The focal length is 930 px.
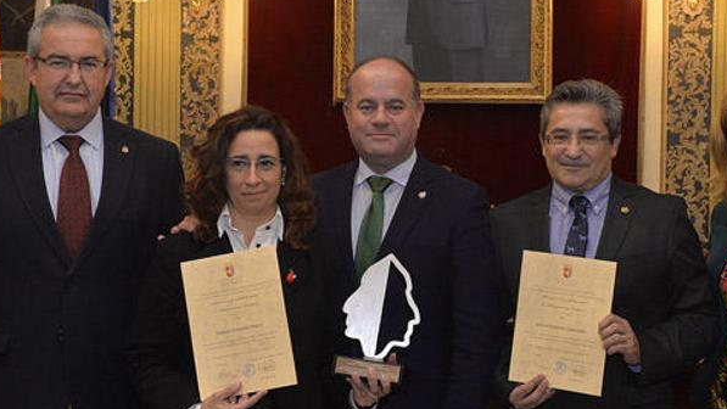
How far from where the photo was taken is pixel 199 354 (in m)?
2.08

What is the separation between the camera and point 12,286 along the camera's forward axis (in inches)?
92.1

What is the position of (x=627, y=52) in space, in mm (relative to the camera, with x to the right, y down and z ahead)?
(1781, -1022, 6233)

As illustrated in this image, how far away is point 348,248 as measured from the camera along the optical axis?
2367 mm

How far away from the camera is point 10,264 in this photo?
2344mm

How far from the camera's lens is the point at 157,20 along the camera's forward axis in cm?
641

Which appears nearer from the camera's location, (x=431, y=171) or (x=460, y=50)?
(x=431, y=171)

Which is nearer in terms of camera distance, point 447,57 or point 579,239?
point 579,239

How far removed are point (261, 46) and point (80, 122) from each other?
162 inches

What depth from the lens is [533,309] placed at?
222cm

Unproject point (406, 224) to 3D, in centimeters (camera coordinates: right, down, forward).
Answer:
(11, 5, 234)

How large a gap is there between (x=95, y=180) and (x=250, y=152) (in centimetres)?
53

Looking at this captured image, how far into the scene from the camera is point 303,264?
220 centimetres

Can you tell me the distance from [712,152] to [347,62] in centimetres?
401

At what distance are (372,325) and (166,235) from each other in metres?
0.64

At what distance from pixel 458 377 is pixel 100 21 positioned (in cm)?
131

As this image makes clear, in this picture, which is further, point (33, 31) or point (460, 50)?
point (460, 50)

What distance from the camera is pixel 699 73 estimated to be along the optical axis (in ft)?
20.3

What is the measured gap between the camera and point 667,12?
6.17 m

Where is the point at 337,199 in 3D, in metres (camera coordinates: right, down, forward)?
(-0.07, -0.01, 2.45)

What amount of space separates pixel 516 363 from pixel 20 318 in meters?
1.23
